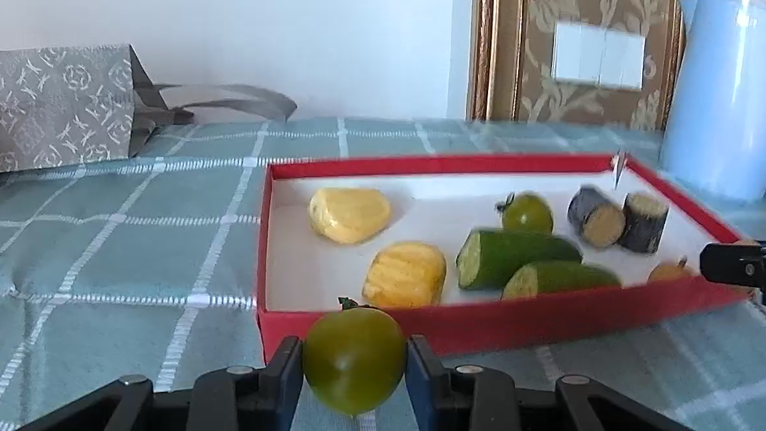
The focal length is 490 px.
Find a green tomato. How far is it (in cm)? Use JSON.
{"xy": [353, 370], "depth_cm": 13.6}
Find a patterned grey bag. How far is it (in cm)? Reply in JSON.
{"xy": [34, 109], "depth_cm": 41.7}
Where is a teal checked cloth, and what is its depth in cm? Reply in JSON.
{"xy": [68, 265], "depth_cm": 28.3}
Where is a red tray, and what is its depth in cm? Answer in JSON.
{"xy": [511, 325], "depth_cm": 21.0}
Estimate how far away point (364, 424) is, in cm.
18.8
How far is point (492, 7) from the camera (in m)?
0.608
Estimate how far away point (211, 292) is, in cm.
26.5
